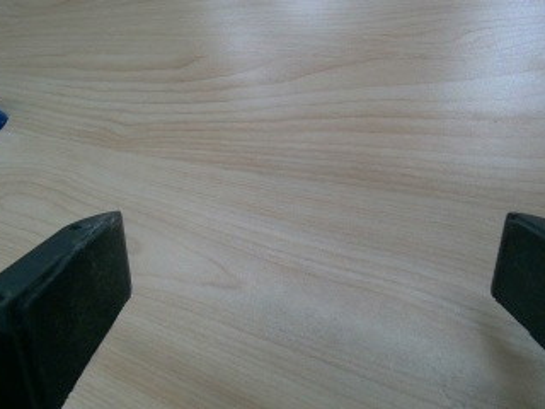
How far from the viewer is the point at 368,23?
0.698ft

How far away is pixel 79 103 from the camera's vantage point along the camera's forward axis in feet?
0.801

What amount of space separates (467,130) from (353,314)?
0.089 meters

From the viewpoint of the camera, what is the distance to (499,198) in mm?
125

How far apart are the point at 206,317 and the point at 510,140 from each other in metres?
0.130

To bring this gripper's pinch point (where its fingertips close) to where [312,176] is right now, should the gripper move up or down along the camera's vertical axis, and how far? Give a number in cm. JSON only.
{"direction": "up", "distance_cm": 1.8}

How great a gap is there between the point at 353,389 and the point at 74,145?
0.642 feet

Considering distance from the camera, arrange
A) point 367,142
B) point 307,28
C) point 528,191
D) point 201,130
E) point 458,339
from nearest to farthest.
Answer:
point 458,339, point 528,191, point 367,142, point 201,130, point 307,28

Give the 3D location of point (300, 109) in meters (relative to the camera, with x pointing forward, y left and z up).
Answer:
(0.181, -0.014, 0.046)

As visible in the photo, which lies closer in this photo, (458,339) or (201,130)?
(458,339)

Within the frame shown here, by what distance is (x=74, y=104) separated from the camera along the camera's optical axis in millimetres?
245

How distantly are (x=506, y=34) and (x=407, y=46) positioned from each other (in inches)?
1.78

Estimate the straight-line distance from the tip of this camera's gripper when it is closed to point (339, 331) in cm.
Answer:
3.4

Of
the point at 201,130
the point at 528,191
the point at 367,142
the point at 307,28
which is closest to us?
the point at 528,191

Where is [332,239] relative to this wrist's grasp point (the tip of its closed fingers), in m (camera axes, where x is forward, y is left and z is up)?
(0.021, -0.011, -0.006)

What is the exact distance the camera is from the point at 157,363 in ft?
0.394

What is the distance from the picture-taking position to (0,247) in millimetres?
176

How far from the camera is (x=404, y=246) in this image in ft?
0.408

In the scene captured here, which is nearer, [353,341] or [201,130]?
[353,341]

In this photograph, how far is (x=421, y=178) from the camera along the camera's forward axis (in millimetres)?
139

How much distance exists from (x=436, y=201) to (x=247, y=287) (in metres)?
0.074

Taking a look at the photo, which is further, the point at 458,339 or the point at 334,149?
the point at 334,149

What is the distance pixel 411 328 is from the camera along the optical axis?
0.108m

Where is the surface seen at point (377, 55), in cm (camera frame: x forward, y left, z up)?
(19.2, -5.5, 7.8)

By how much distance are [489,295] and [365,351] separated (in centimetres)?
4.0

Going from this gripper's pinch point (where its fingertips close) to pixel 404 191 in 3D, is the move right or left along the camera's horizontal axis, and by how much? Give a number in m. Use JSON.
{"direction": "right", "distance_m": 0.038}

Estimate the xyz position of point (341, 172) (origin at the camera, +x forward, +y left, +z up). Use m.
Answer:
(0.150, -0.028, 0.013)
